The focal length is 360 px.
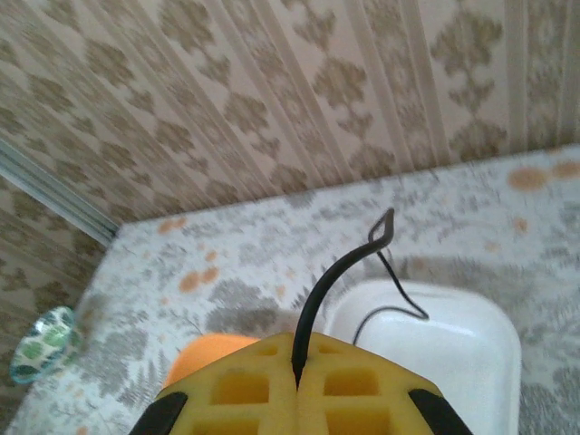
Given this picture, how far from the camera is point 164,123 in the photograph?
54.3 centimetres

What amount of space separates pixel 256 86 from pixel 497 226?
0.34 meters

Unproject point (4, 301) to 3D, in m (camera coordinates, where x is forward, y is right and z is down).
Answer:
(0.647, -0.532, 0.155)

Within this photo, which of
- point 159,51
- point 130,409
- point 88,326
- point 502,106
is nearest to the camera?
point 502,106

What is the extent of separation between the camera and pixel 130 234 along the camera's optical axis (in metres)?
0.75

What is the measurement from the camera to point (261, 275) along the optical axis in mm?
517

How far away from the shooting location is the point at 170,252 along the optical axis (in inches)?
25.53

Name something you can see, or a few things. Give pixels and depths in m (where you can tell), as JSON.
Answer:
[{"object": "white tub", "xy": [444, 334], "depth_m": 0.351}, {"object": "black cable", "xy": [316, 297]}]

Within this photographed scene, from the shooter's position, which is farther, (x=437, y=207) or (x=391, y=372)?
(x=437, y=207)

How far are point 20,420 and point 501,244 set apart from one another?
748 millimetres

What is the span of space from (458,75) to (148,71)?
389 millimetres

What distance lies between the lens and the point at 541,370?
0.999ft

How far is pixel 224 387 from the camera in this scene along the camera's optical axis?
70mm

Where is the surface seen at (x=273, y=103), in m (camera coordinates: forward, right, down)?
(0.475, -0.026, -0.152)

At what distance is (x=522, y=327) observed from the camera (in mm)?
330

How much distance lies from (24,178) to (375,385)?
2.719ft

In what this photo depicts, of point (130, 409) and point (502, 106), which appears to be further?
point (130, 409)

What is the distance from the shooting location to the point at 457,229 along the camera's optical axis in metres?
0.42
